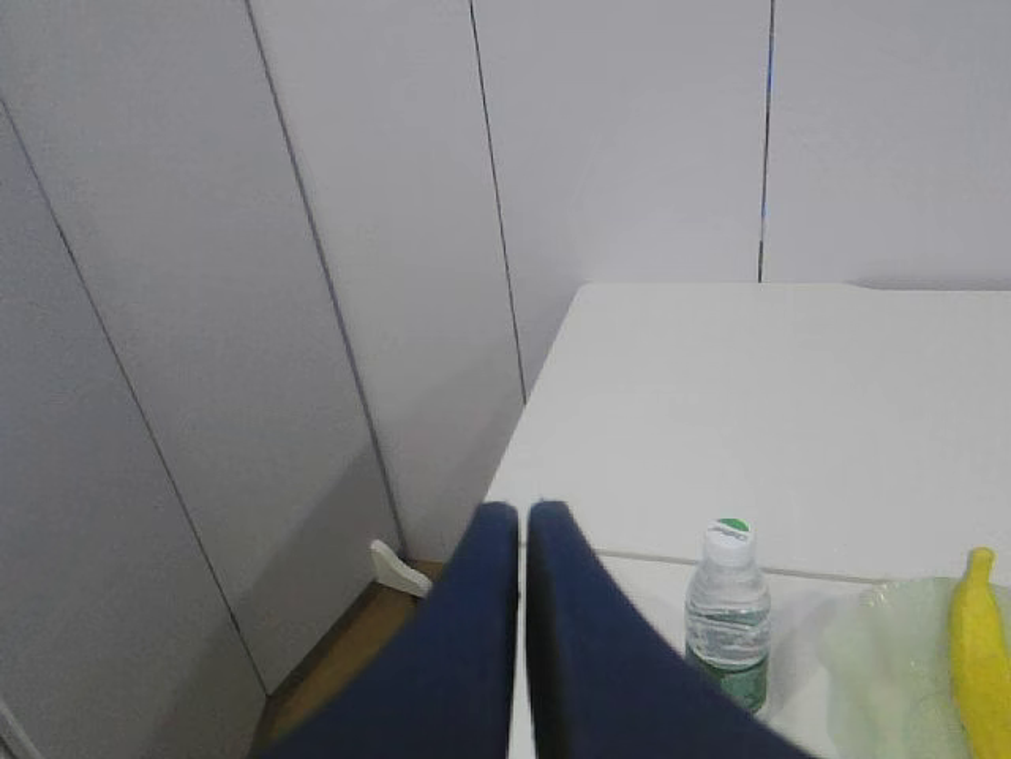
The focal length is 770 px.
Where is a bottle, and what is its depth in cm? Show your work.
Location: (729, 604)
Opposite edges: (686, 615), (770, 615)
Span in the image = 770 - 686 = 84 px
Actual span ≈ 5.4 cm
Depth = focal length · actual span / span in the image = 770 · 5.4 / 84 = 49.5 cm
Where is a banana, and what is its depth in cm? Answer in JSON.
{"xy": [981, 664], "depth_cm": 55.1}
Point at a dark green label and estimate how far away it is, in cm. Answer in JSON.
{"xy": [743, 687], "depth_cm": 53.7}
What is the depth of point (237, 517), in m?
1.290
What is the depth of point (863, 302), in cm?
109.0
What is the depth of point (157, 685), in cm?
117.0
